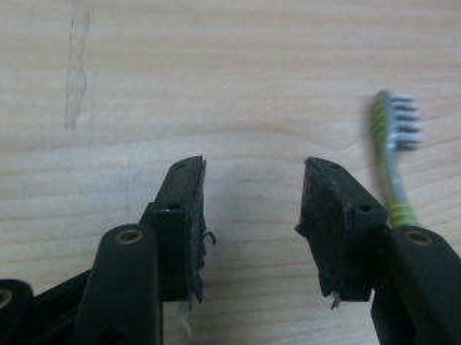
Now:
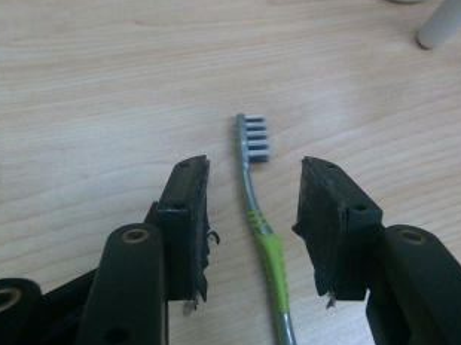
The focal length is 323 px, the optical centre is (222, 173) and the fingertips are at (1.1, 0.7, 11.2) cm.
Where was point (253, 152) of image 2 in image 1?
[401, 135]
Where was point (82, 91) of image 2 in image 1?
[196, 41]
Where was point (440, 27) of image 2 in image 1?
out of view
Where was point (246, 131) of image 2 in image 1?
[393, 111]
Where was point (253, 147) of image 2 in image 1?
[402, 130]
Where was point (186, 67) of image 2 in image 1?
[315, 36]
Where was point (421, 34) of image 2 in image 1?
out of view
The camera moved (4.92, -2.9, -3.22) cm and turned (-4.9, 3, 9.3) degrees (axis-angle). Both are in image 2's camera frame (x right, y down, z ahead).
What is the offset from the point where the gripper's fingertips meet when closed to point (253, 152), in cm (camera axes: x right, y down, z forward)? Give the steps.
Match in image 1: (401, 135)
Lens distortion: small
With the camera's turn undone = (401, 135) rotated by (4.9, -3, -9.3) degrees = (372, 81)
Parallax in x = 372 - 253 = 119 px
Pixels from centre = 372 - 222 = 150 px
Depth = (focal length · move right - pixels from centre · move ahead) / parallax = (323 · 4.92 - 150 · (-3.22)) / 119 = (1589.16 - (-483)) / 119 = 2072.16 / 119 = 17.4 cm
Right of the camera = (x - centre x) · depth / focal length = (253 - 222) · 17.4 / 323 = 1.7 cm
Down from the camera = (y - centre y) · depth / focal length = (152 - 173) · 17.4 / 323 = -1.1 cm
Offset = (right, down, depth) - fingertips = (1.7, -1.1, 17.4) - (1.1, 0.7, 11.2) = (0.6, -1.8, 6.2) cm
Between the fingers? no
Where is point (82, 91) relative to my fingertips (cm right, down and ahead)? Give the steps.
Match in image 1: (196, 41)
Lens distortion: small
With the camera's turn undone = (196, 41) rotated by (4.9, -3, -9.3) degrees = (153, 14)
Parallax in y = 14 - 91 = -77 px
Pixels from centre = 14 - 173 = -159 px
Depth = (focal length · move down - pixels from centre · move ahead) / parallax = (323 · (-2.9) - (-159) · (-3.22)) / (-77) = (-936.7 - 511.98) / (-77) = -1448.68 / (-77) = 18.8 cm
Right of the camera = (x - centre x) · depth / focal length = (82 - 222) · 18.8 / 323 = -8.1 cm
Down from the camera = (y - centre y) · depth / focal length = (91 - 173) · 18.8 / 323 = -4.8 cm
Offset = (right, down, depth) - fingertips = (-8.1, -4.8, 18.8) - (1.1, 0.7, 11.2) = (-9.2, -5.5, 7.6) cm
Between the fingers? no
